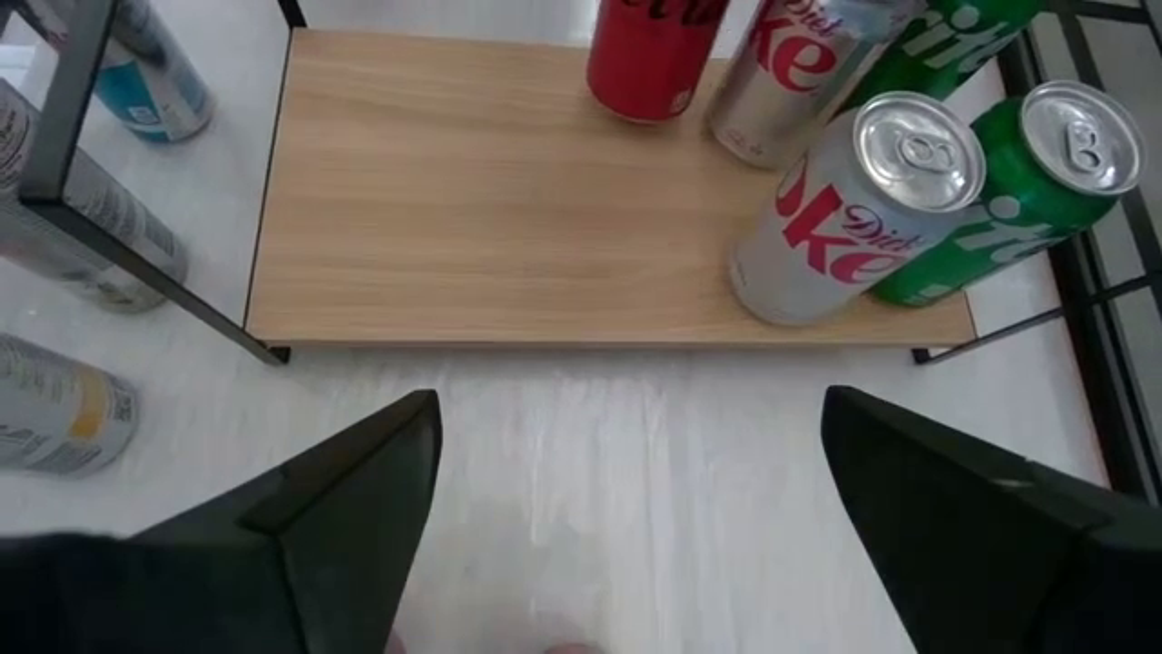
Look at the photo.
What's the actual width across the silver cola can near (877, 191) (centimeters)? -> 6.2cm
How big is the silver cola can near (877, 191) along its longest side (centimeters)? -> 12.2cm
